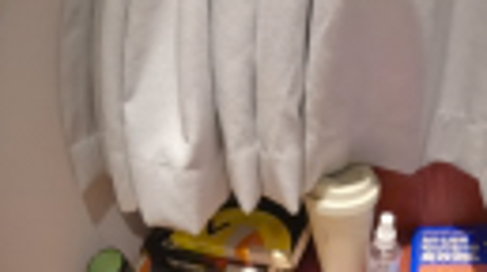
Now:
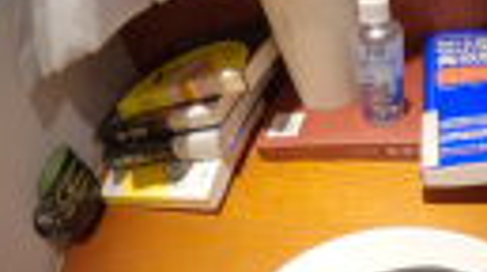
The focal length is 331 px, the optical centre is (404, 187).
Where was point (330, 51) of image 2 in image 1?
[351, 252]
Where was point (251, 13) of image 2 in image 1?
hidden
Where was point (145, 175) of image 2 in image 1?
out of view
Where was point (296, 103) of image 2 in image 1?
out of view
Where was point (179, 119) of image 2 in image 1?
out of view
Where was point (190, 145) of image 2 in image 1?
out of view
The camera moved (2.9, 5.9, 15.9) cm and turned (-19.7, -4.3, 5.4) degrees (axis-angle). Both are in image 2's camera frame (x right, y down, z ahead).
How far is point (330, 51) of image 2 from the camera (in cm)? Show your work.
Match in image 1: (351, 252)
Lens distortion: too large to triangulate
Depth by eye ≈ 25.9 cm
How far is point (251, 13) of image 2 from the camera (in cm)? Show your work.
Match in image 1: hidden, so can't triangulate
Depth by eye ≈ 33.6 cm
